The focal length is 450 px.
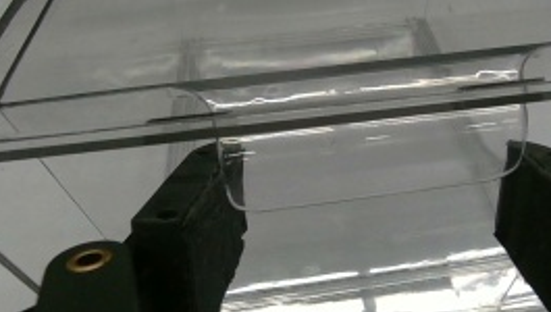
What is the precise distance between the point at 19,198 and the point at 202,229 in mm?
38

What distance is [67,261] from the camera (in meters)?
0.07

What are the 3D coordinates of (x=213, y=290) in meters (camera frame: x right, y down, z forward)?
(-0.011, 0.024, 0.082)

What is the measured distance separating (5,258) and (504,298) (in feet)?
0.50

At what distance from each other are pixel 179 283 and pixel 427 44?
230 mm

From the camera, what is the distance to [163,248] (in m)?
0.07

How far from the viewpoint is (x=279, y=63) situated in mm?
264

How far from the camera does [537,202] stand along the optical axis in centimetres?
8.1

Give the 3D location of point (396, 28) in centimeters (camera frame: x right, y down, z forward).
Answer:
(7.6, -8.0, 27.4)

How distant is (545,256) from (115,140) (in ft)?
0.26

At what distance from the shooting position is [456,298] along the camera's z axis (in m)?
0.16

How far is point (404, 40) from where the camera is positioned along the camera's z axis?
265mm

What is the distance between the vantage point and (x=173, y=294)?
74mm

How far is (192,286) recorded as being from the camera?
74mm

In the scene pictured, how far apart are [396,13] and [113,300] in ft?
0.85

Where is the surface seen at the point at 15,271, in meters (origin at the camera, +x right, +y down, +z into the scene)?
(-0.053, 0.024, 0.099)

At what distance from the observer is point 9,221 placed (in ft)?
0.30
